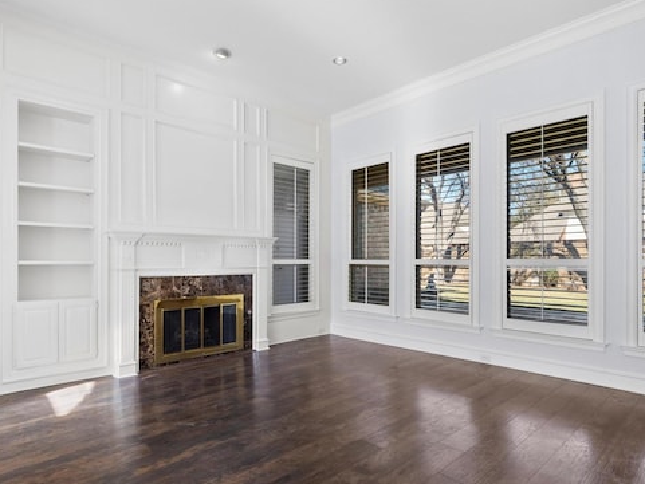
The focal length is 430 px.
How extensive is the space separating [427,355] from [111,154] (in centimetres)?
388

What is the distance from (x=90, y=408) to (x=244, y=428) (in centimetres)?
127

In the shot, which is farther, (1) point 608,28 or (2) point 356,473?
(1) point 608,28

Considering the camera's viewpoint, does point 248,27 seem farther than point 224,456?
Yes

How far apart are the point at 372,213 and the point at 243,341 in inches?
91.9

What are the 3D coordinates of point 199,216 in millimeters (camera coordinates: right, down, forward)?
(-1374, -281, 4714)

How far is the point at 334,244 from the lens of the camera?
6.11 m

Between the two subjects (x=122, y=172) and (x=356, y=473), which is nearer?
(x=356, y=473)

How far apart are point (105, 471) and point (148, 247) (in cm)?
242

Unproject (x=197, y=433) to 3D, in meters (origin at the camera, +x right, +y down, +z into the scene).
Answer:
(-0.79, 1.22, 2.65)

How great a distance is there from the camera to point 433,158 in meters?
5.01

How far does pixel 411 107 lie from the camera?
5231 mm

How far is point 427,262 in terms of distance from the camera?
4982 mm

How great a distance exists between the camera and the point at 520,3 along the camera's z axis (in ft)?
11.6

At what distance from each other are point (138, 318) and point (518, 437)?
340cm

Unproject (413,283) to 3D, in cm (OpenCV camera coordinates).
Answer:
(109, 50, 510)

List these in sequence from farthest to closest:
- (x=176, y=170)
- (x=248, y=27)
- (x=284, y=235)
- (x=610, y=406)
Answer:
1. (x=284, y=235)
2. (x=176, y=170)
3. (x=248, y=27)
4. (x=610, y=406)

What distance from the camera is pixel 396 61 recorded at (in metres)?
4.53

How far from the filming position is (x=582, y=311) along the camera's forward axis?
378 centimetres

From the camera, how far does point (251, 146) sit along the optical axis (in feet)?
17.1

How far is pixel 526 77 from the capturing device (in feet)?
13.9

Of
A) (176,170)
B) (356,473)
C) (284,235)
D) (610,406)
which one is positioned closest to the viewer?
(356,473)

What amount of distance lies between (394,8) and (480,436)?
10.9 ft
